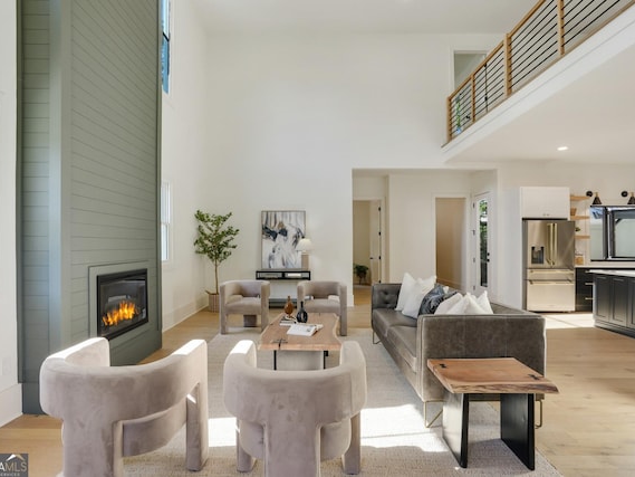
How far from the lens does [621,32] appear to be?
311 cm

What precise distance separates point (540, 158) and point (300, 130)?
446cm

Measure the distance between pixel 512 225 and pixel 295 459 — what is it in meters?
6.71

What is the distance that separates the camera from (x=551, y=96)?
403 centimetres

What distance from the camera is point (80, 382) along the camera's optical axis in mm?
1575

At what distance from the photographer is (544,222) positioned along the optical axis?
21.9 feet

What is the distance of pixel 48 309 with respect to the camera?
9.00 feet

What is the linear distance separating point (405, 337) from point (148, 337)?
8.99 ft

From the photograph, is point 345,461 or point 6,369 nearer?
point 345,461

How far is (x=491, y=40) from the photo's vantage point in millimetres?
7835

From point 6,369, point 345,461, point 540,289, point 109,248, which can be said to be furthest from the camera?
point 540,289

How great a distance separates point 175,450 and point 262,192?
575 cm

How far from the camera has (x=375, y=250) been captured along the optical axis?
1086cm

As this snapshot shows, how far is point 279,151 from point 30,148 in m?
5.11

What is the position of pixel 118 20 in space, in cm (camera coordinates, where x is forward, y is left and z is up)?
(359, 188, 206)

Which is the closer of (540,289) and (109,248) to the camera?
(109,248)

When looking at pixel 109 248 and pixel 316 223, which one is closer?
pixel 109 248

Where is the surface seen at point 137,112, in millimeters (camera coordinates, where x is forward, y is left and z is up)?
(3994, 1887, 1325)

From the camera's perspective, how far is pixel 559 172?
24.6 feet

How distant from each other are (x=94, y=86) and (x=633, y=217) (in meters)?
8.97

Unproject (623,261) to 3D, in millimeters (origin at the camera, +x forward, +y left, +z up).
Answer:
(7297, -5811, -444)

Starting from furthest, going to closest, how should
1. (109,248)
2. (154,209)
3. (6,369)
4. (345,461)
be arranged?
(154,209)
(109,248)
(6,369)
(345,461)

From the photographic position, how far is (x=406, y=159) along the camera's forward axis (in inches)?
295
